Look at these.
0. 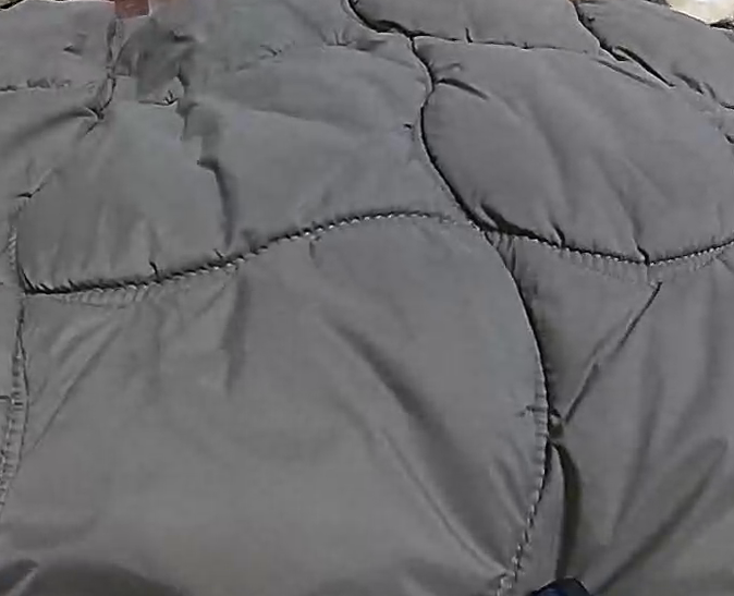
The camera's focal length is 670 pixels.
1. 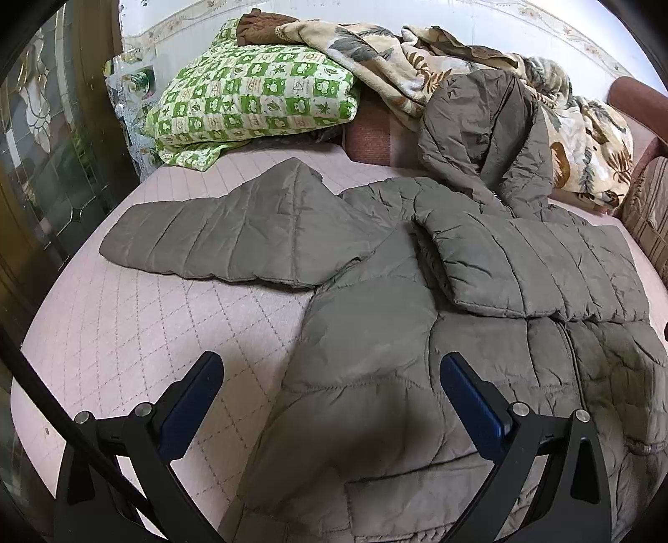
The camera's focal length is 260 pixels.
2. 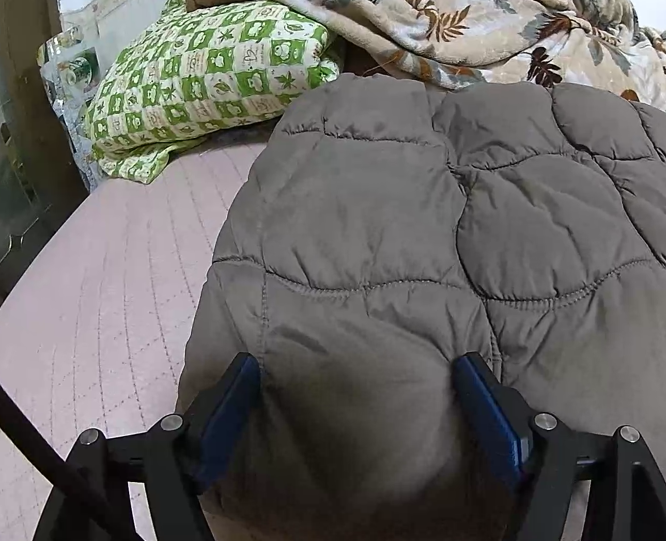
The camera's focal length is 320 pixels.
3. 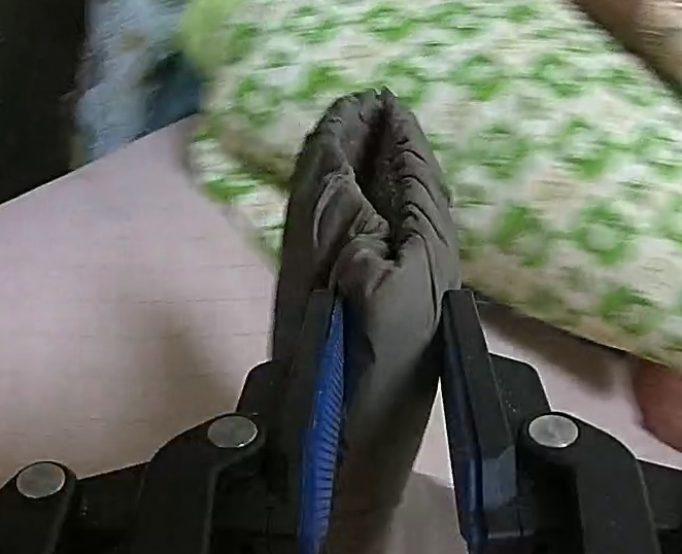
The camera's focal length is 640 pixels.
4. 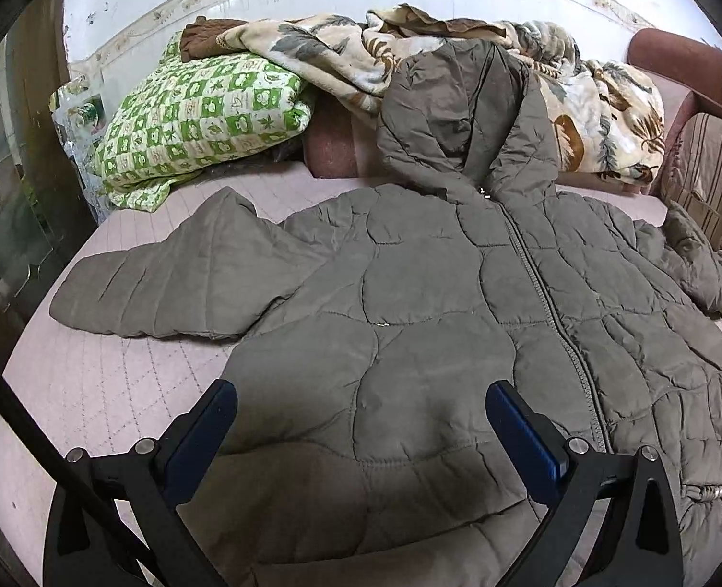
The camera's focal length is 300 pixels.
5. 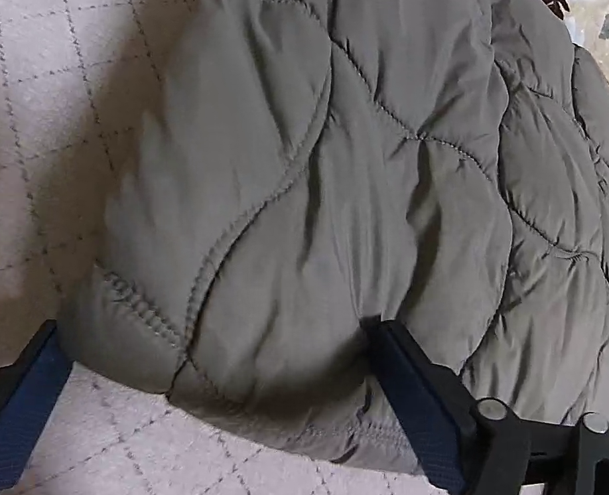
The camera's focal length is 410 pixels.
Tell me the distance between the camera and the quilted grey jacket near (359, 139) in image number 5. The quilted grey jacket near (359, 139) in image number 5 is at a depth of 11.1cm.
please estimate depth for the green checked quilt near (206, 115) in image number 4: From where the picture was taken, the green checked quilt near (206, 115) in image number 4 is about 36.7cm away.
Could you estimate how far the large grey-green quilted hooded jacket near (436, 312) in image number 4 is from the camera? The camera sees the large grey-green quilted hooded jacket near (436, 312) in image number 4 at a depth of 20.9cm.
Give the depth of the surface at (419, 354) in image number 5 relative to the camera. The camera is separated from the surface at (419, 354) in image number 5 by 9.7cm.
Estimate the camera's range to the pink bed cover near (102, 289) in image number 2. Seen from the camera, the pink bed cover near (102, 289) in image number 2 lies at a depth of 28.5cm.
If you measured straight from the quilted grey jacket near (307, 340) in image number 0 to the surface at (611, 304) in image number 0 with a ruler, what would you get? Measured point to point, the quilted grey jacket near (307, 340) in image number 0 and the surface at (611, 304) in image number 0 are 5.6cm apart.
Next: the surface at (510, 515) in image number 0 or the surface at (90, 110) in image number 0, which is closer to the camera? The nearer to the camera, of the surface at (510, 515) in image number 0 and the surface at (90, 110) in image number 0, is the surface at (510, 515) in image number 0.
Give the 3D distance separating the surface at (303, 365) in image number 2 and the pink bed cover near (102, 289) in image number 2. The distance from the surface at (303, 365) in image number 2 to the pink bed cover near (102, 289) in image number 2 is 30.2cm.
